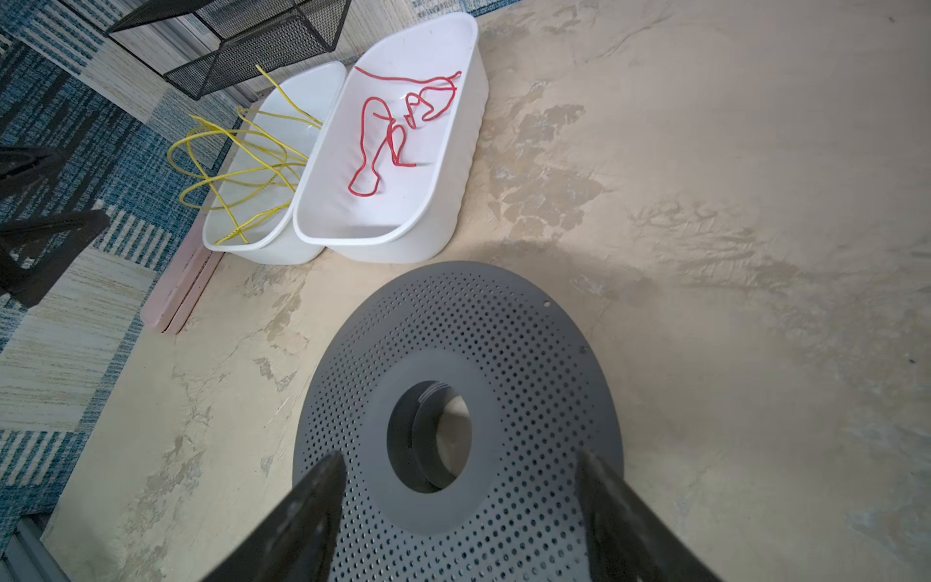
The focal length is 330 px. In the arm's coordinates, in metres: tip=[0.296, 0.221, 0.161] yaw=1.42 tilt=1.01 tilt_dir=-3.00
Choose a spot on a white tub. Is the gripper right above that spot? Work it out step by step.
White tub: pixel (395, 237)
Spot straight below the gripper: (525, 471)
Error right in the image ≈ -0.084 m
Error up in the image ≈ 0.149 m
Image right, in the arm's axes = (cos(yaw), sin(yaw)) = (cos(1.42), sin(1.42)) = (0.150, 0.989)
Image up, in the arm's axes = (-sin(yaw), cos(yaw)) = (-0.989, 0.150)
Move = error right × image right + error up × image up = -0.084 × (0.150, 0.989) + 0.149 × (-0.989, 0.150) = (-0.160, -0.061) m
Target = tip + move = (0.296, 0.221) + (-0.160, -0.061) = (0.136, 0.160) m
Length of the move = √((-0.160)² + (-0.061)²) = 0.171 m
Lined up (within 0.02 m)? 0.171 ≥ 0.02, so no
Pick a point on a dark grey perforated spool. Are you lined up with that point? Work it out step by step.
Dark grey perforated spool: pixel (460, 322)
Spot straight below the gripper: (525, 471)
Error right in the image ≈ -0.031 m
Error up in the image ≈ 0.074 m
Image right, in the arm's axes = (cos(yaw), sin(yaw)) = (cos(1.42), sin(1.42)) = (0.150, 0.989)
Image up, in the arm's axes = (-sin(yaw), cos(yaw)) = (-0.989, 0.150)
Move = error right × image right + error up × image up = -0.031 × (0.150, 0.989) + 0.074 × (-0.989, 0.150) = (-0.078, -0.020) m
Target = tip + move = (0.296, 0.221) + (-0.078, -0.020) = (0.218, 0.201) m
Length of the move = √((-0.078)² + (-0.020)²) = 0.081 m
Lined up (within 0.02 m)? 0.081 ≥ 0.02, so no
